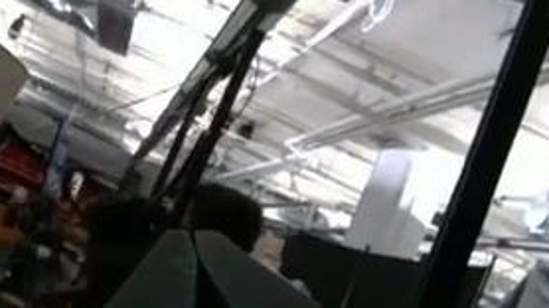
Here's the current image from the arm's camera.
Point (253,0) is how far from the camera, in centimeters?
302.8 centimeters.
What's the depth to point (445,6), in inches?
152.8 inches.
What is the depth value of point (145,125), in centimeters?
542.0 centimeters.
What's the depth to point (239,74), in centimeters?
200.6 centimeters.
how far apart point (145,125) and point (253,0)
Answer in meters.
2.639 meters.
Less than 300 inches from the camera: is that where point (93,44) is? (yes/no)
Yes.
